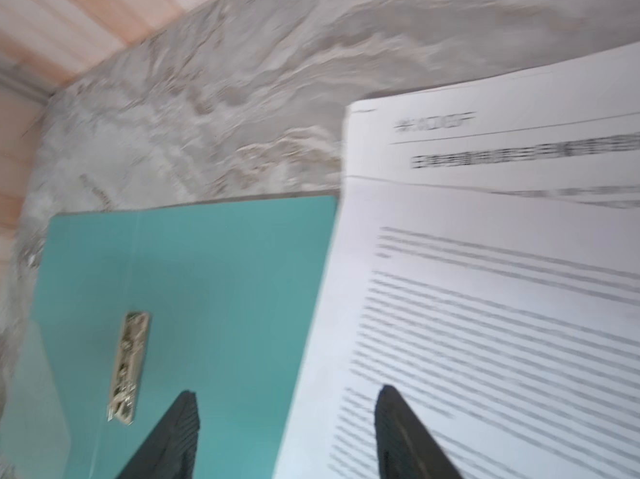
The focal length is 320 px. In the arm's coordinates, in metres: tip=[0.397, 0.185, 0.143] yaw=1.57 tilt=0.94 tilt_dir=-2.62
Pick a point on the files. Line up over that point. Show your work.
Files: pixel (542, 289)
Where the gripper would land: (396, 367)
Offset right in the picture ≈ 0.078 m
Offset up in the picture ≈ 0.039 m
Picture right, in the arm's axes = (cos(yaw), sin(yaw)) = (cos(1.57), sin(1.57)) = (0.001, 1.000)
Picture up, in the arm's axes = (-sin(yaw), cos(yaw)) = (-1.000, 0.001)
Move = offset right × picture right + offset up × picture up = 0.078 × (0.001, 1.000) + 0.039 × (-1.000, 0.001) = (-0.039, 0.078) m
New position = tip + move = (0.397, 0.185) + (-0.039, 0.078) = (0.358, 0.263) m
Distance to move = √((-0.039)² + 0.078²) = 0.087 m
Lined up to begin with (within 0.02 m)? 0.087 ≥ 0.02, so no
